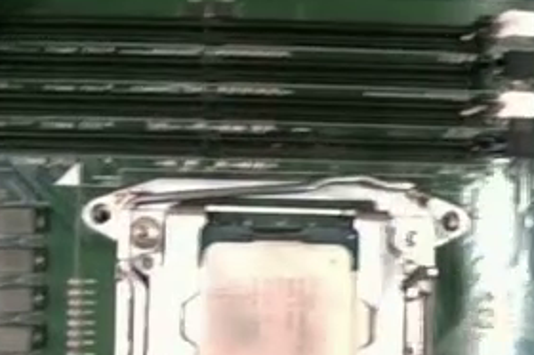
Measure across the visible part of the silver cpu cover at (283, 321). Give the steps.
Physical size ≈ 8.1 cm
Endpoints: (117, 319), (427, 324)
Size in the image = √((427 - 117)² + (324 - 319)²) = 310 px
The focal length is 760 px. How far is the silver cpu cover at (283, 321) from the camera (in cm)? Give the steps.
Distance = focal length × physical size / size in the image = 760 × 8.1 / 310 = 19.9 cm
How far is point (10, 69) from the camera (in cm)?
20.1
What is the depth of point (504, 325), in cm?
20.5
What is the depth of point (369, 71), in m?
0.20
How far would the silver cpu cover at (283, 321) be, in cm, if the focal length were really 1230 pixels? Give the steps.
Distance = focal length × physical size / size in the image = 1230 × 8.1 / 310 = 32.1 cm
